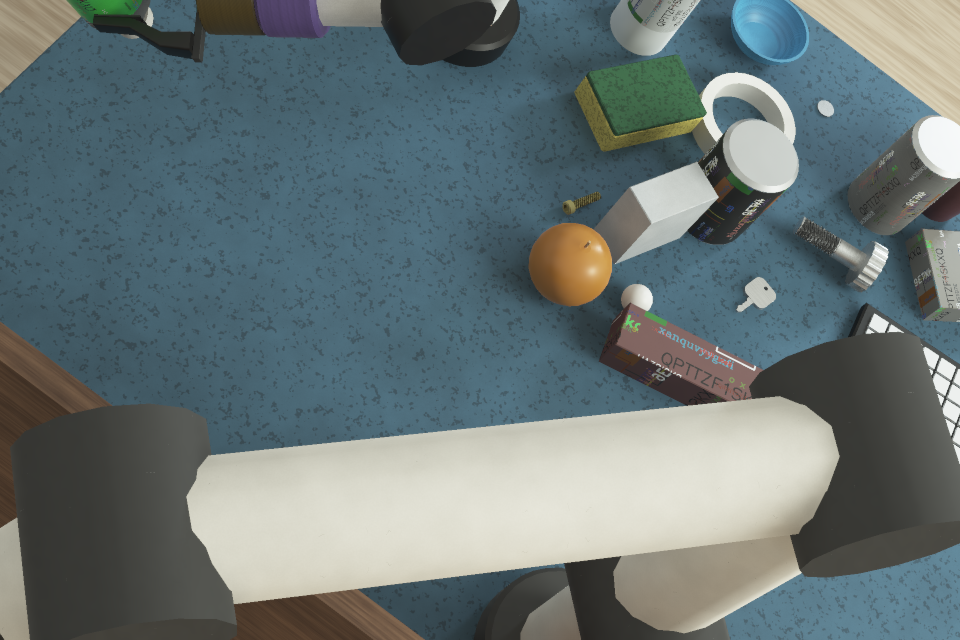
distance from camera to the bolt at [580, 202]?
5.0 feet.
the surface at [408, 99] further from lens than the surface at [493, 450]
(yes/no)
Yes.
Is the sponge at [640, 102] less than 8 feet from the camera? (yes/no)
Yes.
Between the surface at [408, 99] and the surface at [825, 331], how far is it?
1.4 feet.
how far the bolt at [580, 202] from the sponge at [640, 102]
0.4 feet.
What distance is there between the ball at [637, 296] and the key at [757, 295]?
0.4 feet.
